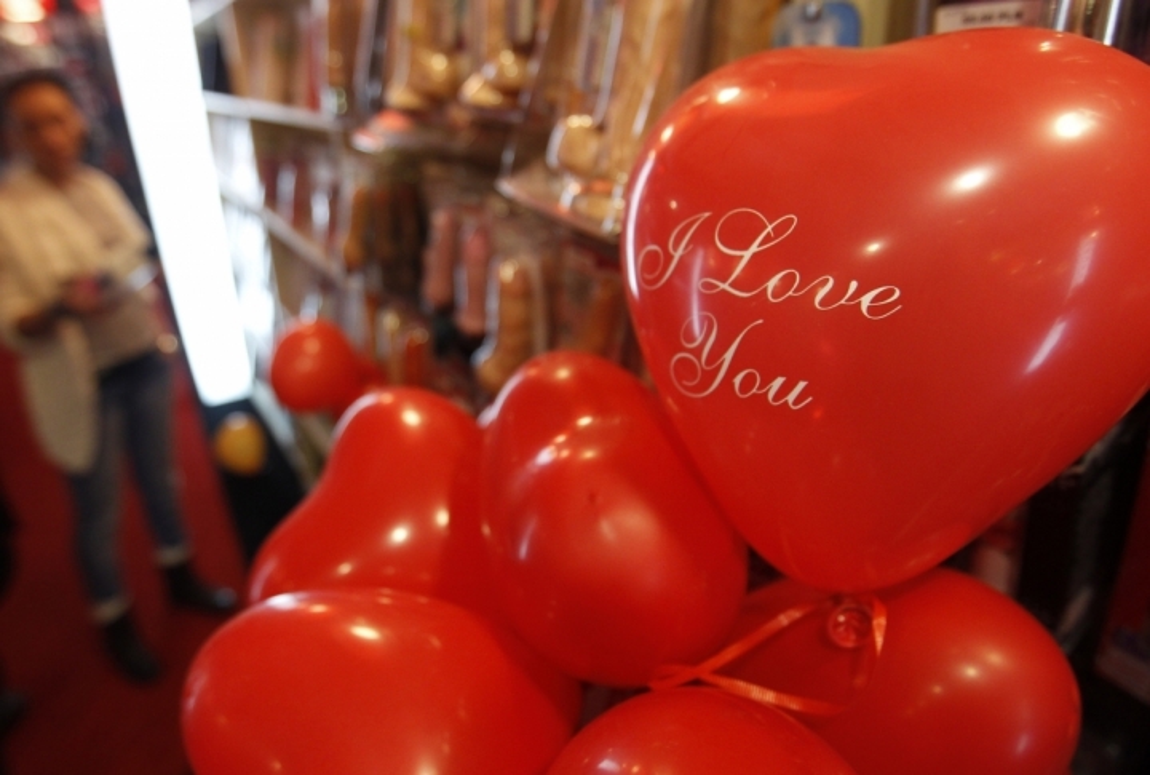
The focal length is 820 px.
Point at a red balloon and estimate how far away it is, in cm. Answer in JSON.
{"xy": [602, 526], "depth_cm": 64.9}
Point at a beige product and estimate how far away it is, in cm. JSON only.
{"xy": [508, 329], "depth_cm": 124.8}
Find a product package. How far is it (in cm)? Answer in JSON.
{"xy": [515, 298], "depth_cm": 123.2}
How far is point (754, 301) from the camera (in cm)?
60.5
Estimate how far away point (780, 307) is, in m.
0.597
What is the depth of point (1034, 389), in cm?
56.9
